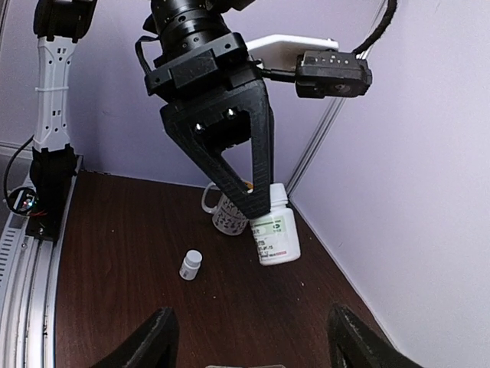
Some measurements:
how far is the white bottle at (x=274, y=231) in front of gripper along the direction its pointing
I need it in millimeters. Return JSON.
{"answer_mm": 60}
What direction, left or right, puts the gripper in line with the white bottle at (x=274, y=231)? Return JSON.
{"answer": "right"}
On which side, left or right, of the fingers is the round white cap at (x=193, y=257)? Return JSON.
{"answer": "left"}
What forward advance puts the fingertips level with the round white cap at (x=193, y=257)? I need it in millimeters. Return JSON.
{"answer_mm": 296}
